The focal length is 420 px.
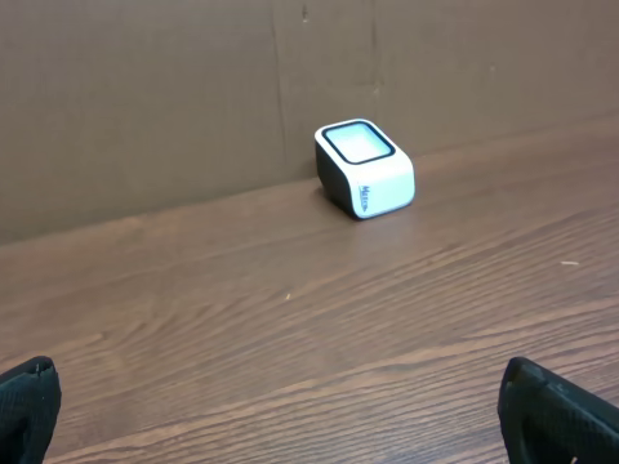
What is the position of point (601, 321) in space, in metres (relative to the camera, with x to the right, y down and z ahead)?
(0.227, 0.070, 0.345)

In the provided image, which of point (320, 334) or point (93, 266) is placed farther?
point (93, 266)

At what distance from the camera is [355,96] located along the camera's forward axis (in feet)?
2.052

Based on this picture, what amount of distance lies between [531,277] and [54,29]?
59.3 cm

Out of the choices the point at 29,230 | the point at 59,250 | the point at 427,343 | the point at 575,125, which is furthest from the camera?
the point at 575,125

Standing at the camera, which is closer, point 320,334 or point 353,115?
point 320,334

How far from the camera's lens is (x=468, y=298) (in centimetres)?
38.1

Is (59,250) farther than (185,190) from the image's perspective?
No

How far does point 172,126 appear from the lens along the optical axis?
1.865 ft

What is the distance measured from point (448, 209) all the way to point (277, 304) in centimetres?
25.5

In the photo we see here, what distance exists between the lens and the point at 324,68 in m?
0.594

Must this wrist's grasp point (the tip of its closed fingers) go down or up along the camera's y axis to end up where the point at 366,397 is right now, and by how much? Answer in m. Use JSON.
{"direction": "down", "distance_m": 0.082}

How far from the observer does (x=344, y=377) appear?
0.313 m

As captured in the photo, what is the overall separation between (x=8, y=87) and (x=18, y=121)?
1.71 inches

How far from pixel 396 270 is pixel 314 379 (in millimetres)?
158

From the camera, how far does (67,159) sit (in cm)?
54.8

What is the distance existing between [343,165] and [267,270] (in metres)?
0.160

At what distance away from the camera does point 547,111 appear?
733 mm

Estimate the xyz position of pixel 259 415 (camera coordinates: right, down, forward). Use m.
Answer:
(-0.035, 0.128, 0.288)

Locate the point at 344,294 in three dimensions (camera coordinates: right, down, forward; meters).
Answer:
(0.032, 0.059, 0.398)

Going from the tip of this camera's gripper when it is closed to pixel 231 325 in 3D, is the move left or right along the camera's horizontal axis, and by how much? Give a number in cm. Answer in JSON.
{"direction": "left", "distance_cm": 6.1}

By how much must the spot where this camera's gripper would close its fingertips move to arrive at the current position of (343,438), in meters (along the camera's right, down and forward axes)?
(0.031, 0.099, 0.175)

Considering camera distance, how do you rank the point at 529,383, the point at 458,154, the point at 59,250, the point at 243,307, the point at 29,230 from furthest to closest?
the point at 458,154 → the point at 29,230 → the point at 59,250 → the point at 243,307 → the point at 529,383

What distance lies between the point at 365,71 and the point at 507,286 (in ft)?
1.221

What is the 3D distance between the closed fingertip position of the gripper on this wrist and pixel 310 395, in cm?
22.2

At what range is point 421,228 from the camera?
0.490 m

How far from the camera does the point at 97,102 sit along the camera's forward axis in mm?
529
